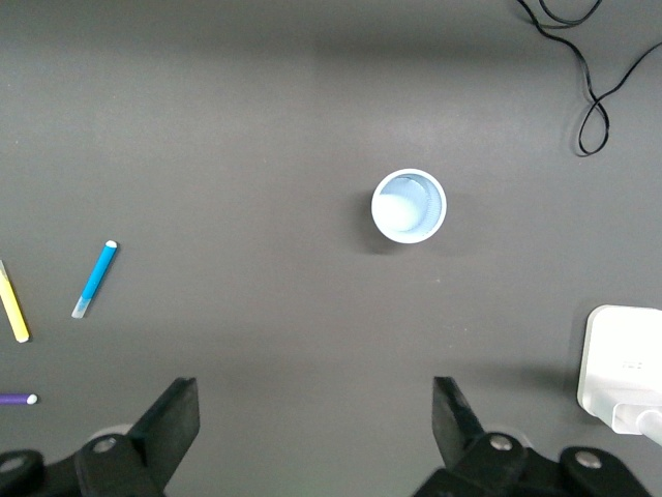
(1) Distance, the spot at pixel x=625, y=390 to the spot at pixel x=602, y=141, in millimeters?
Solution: approx. 357 millimeters
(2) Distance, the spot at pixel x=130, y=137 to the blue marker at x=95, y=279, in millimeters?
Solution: approx. 220 millimeters
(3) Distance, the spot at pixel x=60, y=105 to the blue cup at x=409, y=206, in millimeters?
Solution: approx. 532 millimeters
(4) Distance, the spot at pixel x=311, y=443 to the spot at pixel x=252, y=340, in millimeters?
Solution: approx. 190 millimeters
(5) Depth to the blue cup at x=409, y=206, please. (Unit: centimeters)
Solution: approx. 57.2 centimeters
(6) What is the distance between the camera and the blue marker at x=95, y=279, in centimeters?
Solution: approx. 60.3 centimeters
